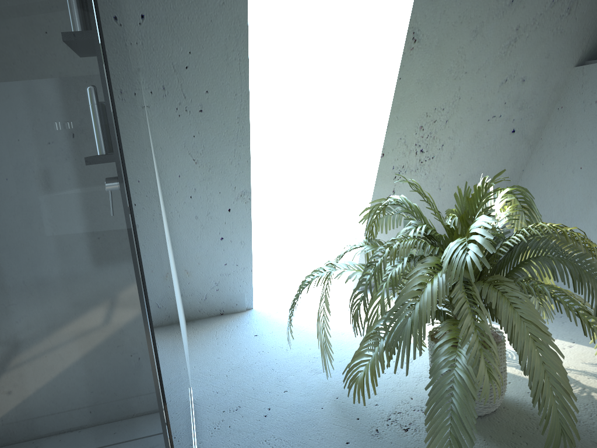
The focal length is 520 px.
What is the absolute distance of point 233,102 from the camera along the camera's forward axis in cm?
216

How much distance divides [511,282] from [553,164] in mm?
1404

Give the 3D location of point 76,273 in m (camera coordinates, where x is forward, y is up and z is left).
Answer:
(0.78, -0.07, 0.34)

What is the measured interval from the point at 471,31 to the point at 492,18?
10 centimetres

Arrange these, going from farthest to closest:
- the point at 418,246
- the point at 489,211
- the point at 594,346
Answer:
1. the point at 594,346
2. the point at 418,246
3. the point at 489,211

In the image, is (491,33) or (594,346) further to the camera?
(491,33)

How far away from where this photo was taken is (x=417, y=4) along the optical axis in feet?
6.75

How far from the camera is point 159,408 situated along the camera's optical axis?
0.90 metres

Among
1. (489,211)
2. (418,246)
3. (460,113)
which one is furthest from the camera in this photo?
(460,113)

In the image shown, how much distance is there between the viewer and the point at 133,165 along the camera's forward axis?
3.25 ft

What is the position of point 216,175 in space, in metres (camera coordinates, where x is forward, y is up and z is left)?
(2.42, 0.22, 0.38)

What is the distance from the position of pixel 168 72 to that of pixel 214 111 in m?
0.26

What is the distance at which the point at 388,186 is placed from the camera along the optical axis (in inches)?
109

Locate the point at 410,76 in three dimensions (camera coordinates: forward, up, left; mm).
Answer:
(2299, 654, -496)

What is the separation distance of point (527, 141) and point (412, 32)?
1075 millimetres

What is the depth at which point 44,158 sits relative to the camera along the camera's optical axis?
2.42 ft

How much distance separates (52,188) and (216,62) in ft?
4.55

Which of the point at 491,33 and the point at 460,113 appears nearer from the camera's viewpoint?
the point at 491,33

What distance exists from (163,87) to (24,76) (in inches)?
53.7

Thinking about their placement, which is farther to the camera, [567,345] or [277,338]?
[277,338]

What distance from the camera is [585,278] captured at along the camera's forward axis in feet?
5.89

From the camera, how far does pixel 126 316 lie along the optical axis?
845mm

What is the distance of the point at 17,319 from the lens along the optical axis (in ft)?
2.36
